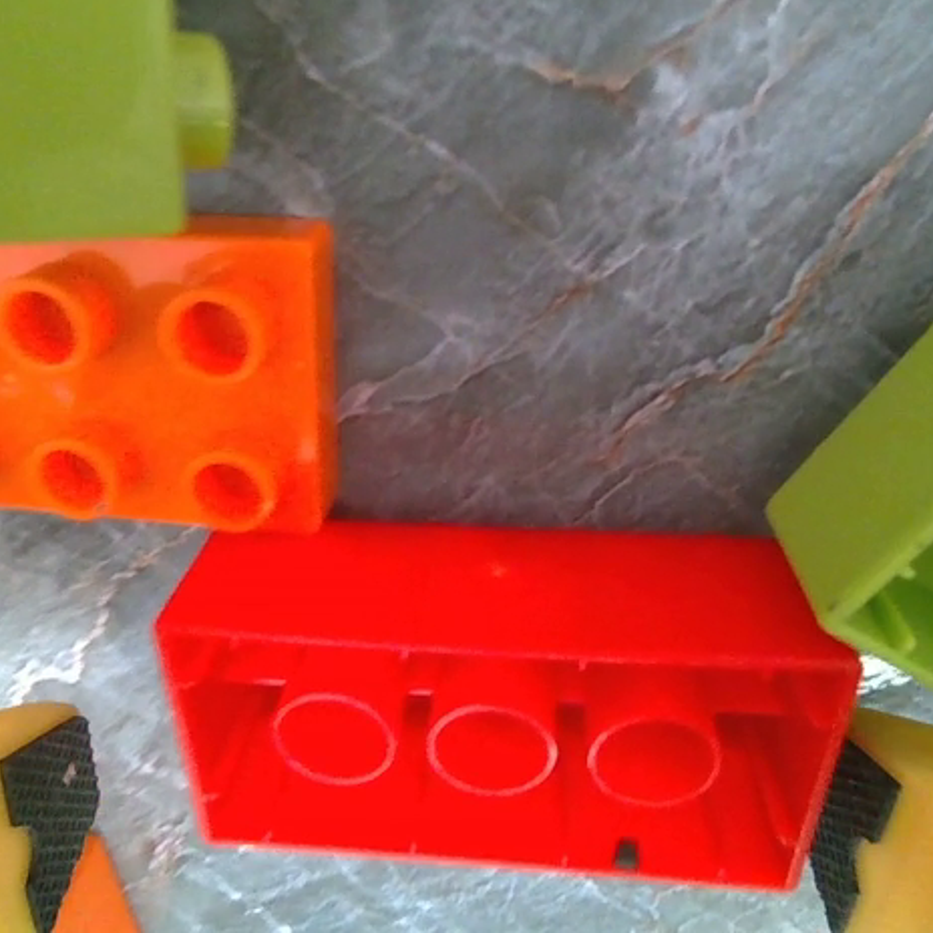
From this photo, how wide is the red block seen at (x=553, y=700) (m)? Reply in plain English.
Close to 0.035 metres.
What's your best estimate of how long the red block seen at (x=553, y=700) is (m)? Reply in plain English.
Around 0.064 metres long.
